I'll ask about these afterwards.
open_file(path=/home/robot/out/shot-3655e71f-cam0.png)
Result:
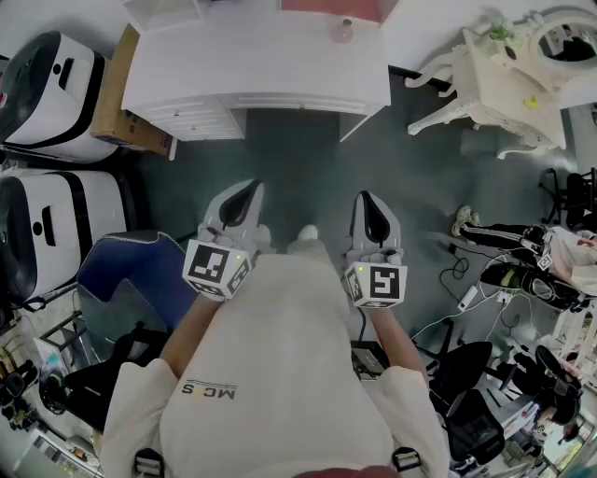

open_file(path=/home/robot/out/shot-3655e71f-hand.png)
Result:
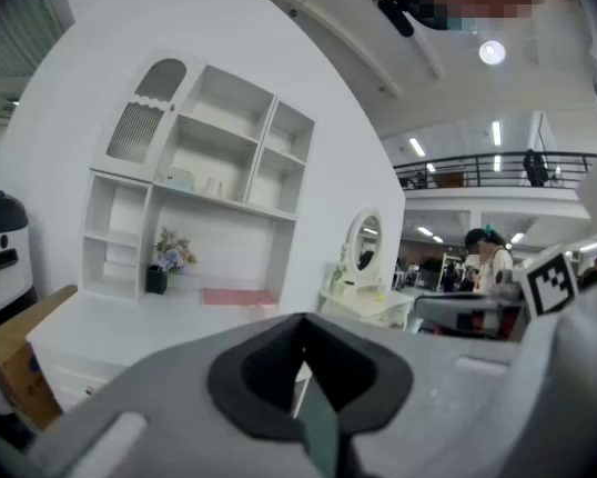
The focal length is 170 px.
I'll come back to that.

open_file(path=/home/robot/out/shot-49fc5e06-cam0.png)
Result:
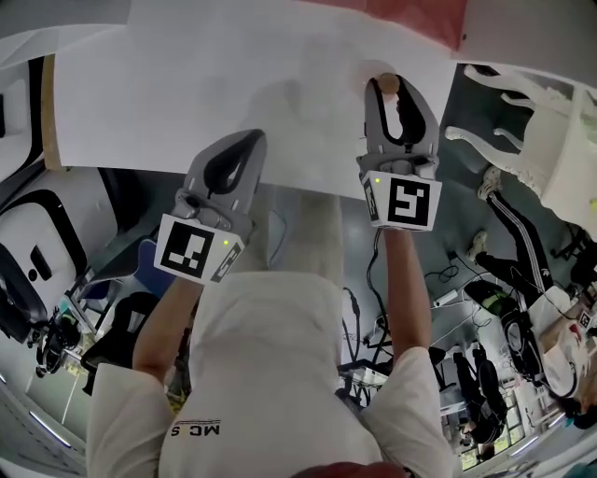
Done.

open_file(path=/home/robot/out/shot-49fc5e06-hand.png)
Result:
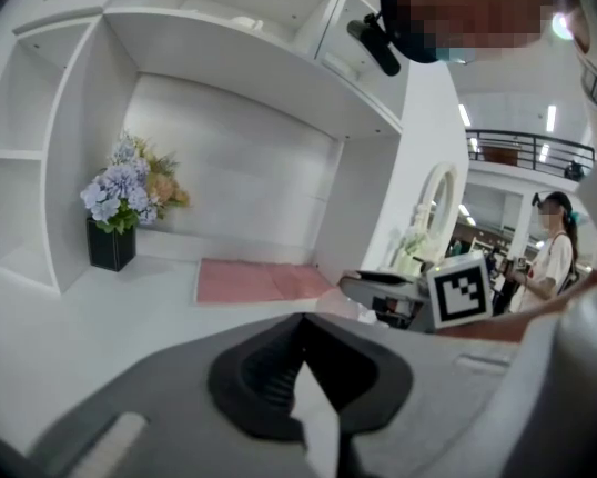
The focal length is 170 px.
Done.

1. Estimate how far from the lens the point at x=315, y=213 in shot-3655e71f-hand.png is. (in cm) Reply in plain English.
From the lens, the point at x=315, y=213 in shot-3655e71f-hand.png is about 165 centimeters away.
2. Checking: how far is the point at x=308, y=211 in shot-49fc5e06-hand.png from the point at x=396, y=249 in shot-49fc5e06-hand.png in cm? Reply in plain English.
From the point at x=308, y=211 in shot-49fc5e06-hand.png to the point at x=396, y=249 in shot-49fc5e06-hand.png it is 94 centimeters.
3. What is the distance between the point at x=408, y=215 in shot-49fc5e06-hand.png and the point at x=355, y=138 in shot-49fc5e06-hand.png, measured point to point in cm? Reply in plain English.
The vector from the point at x=408, y=215 in shot-49fc5e06-hand.png to the point at x=355, y=138 in shot-49fc5e06-hand.png has a length of 86 centimeters.
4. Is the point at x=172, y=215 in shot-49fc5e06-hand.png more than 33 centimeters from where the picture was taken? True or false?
true
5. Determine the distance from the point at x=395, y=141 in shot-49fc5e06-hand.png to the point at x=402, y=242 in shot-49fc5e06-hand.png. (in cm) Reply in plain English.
Between the point at x=395, y=141 in shot-49fc5e06-hand.png and the point at x=402, y=242 in shot-49fc5e06-hand.png, the distance is 93 centimeters.
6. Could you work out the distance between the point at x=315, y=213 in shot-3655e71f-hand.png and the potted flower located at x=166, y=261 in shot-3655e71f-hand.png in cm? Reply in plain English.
Taking depth into account, the point at x=315, y=213 in shot-3655e71f-hand.png and the potted flower located at x=166, y=261 in shot-3655e71f-hand.png are 132 centimeters apart.
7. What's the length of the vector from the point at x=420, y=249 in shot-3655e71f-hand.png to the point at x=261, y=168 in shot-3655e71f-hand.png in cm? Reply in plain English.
The segment joining the point at x=420, y=249 in shot-3655e71f-hand.png and the point at x=261, y=168 in shot-3655e71f-hand.png has a length of 887 centimeters.
